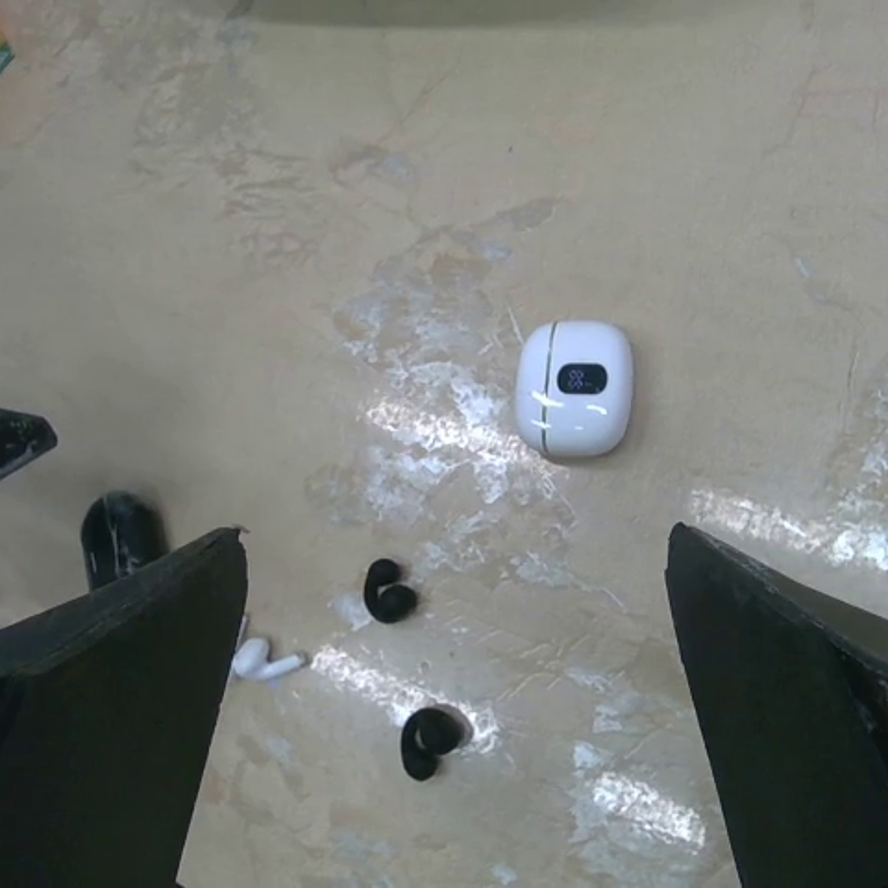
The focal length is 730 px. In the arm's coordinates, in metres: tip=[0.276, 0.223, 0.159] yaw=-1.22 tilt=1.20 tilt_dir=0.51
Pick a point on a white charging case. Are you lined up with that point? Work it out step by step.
White charging case: pixel (576, 383)
Spot straight below the gripper: (600, 602)
Error right in the picture ≈ 0.001 m
Error up in the picture ≈ 0.078 m
Picture right, in the arm's axes = (cos(yaw), sin(yaw)) = (cos(-1.22), sin(-1.22)) = (0.344, -0.939)
Picture up, in the arm's axes = (-sin(yaw), cos(yaw)) = (0.939, 0.344)
Move = error right * picture right + error up * picture up = 0.001 * (0.344, -0.939) + 0.078 * (0.939, 0.344) = (0.074, 0.026) m
Target = tip + move = (0.276, 0.223) + (0.074, 0.026) = (0.350, 0.249) m
Distance to move = sqrt(0.074^2 + 0.026^2) = 0.078 m
Lined up (within 0.02 m)? 0.078 >= 0.02, so no
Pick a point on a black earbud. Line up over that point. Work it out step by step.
Black earbud: pixel (391, 605)
Spot straight below the gripper: (600, 602)
Error right in the picture ≈ -0.083 m
Error up in the picture ≈ 0.001 m
Picture right, in the arm's axes = (cos(yaw), sin(yaw)) = (cos(-1.22), sin(-1.22)) = (0.344, -0.939)
Picture up, in the arm's axes = (-sin(yaw), cos(yaw)) = (0.939, 0.344)
Move = error right * picture right + error up * picture up = -0.083 * (0.344, -0.939) + 0.001 * (0.939, 0.344) = (-0.028, 0.078) m
Target = tip + move = (0.276, 0.223) + (-0.028, 0.078) = (0.248, 0.301) m
Distance to move = sqrt((-0.028)^2 + 0.078^2) = 0.083 m
Lined up before the move (within 0.02 m)? 0.083 >= 0.02, so no
